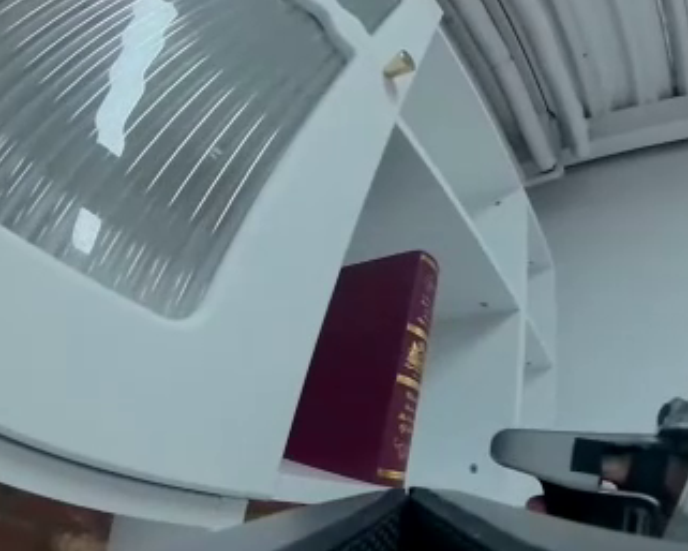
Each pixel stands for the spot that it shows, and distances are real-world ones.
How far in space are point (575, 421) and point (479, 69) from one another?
1.25 metres

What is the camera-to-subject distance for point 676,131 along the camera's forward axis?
0.92 metres

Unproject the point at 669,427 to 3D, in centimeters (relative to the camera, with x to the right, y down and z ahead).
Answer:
(15.1, 6.7, 9.3)

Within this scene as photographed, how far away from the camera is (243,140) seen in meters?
0.17

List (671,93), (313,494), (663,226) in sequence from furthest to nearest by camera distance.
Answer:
(671,93)
(663,226)
(313,494)

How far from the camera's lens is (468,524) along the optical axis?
0.07 meters

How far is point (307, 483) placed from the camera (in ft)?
0.52

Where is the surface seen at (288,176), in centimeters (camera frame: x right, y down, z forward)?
(-3.1, -5.3, 17.8)

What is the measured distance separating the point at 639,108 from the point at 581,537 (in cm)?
184.8

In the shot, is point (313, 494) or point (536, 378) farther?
point (536, 378)

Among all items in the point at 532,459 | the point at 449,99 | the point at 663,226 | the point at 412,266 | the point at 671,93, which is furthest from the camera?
the point at 671,93

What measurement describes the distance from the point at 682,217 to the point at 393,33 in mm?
1299

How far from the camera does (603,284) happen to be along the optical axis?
919 mm

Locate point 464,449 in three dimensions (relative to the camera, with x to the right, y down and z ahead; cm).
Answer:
(17.8, 26.4, 42.2)

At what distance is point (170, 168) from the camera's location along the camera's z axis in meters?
0.14

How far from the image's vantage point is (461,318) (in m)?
0.56

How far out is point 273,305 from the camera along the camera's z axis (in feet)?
0.51

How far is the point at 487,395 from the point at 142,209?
489mm

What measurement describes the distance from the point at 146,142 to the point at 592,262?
1.32m

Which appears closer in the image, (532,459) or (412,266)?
(532,459)

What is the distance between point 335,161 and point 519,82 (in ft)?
3.73

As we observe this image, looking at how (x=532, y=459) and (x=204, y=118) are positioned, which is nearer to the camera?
(x=532, y=459)

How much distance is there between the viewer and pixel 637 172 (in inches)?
41.65
